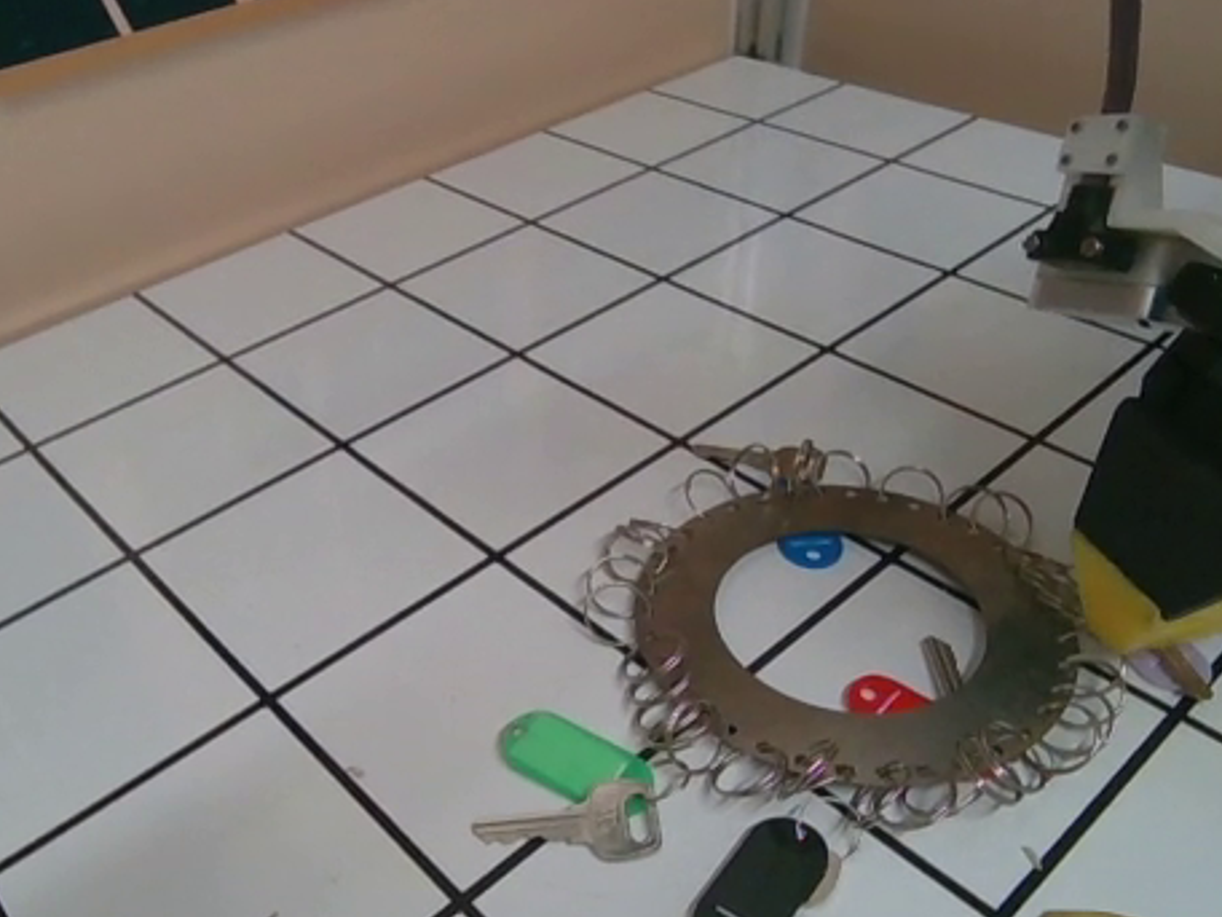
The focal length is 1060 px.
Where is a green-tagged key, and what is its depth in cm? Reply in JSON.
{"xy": [566, 757], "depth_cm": 31.8}
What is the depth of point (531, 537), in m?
0.398
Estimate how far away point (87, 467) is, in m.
0.453
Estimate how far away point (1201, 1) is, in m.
0.616
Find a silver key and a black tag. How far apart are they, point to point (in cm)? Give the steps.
Silver key: pixel (601, 824), depth: about 30.2 cm
Black tag: pixel (773, 870), depth: about 28.5 cm
Offset in the image plane: about 4.5 cm
Depth offset = 30.2 - 28.5 = 1.7 cm
Distance = sqrt(offset in the image plane^2 + depth offset^2) = sqrt(4.5^2 + 1.7^2) = 4.8 cm
